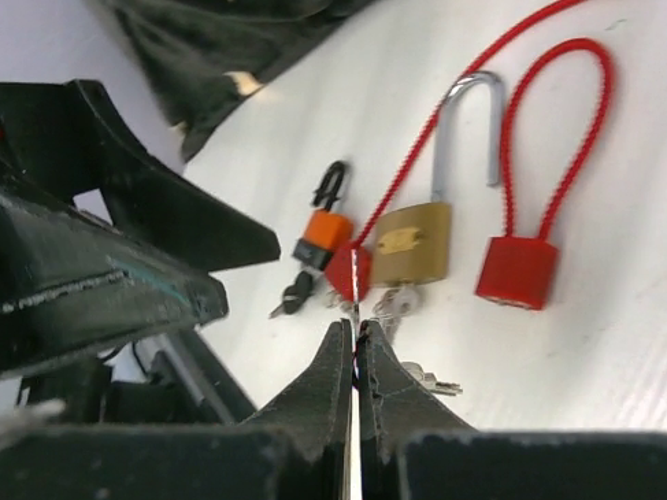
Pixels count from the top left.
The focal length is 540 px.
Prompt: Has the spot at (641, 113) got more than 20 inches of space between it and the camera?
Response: no

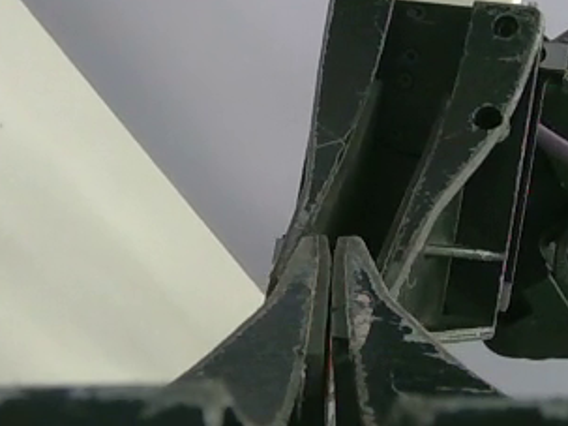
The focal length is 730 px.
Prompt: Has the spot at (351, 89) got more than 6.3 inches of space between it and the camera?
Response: yes

